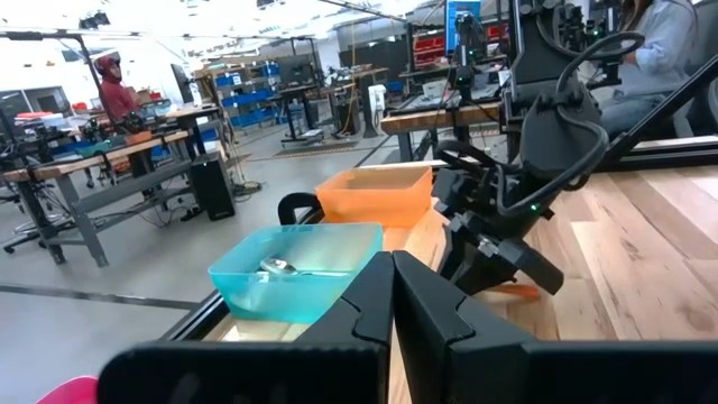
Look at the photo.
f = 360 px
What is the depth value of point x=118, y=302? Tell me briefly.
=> 2.37m or so.
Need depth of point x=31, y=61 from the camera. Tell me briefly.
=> Around 3.84m.
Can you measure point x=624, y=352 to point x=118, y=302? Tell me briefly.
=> Close to 2.92m.
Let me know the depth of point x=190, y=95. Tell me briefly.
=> Looks like 4.74m.
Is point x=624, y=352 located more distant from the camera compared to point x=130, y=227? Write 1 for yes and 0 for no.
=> 0
